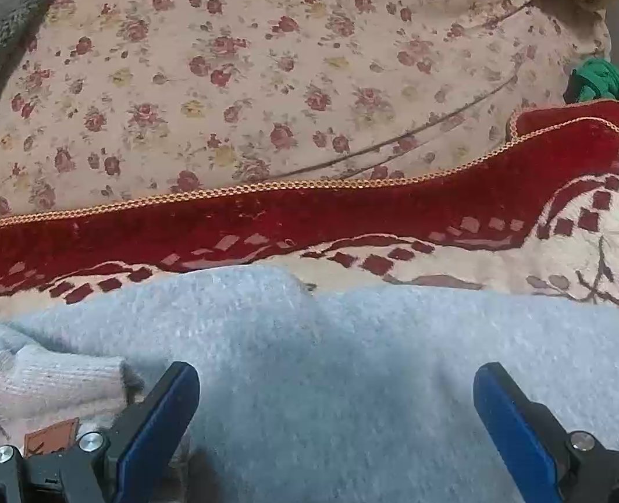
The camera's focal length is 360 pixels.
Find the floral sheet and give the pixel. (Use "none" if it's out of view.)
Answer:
x=280, y=18
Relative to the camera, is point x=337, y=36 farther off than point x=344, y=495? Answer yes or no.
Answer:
Yes
